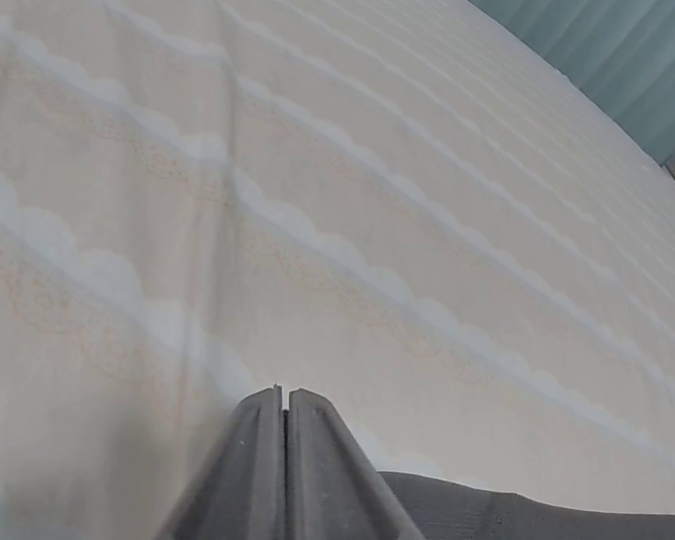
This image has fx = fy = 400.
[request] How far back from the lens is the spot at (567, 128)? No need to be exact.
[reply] 591 mm
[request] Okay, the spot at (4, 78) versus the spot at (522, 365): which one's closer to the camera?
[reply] the spot at (4, 78)
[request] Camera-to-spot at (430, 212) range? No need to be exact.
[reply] 246 mm
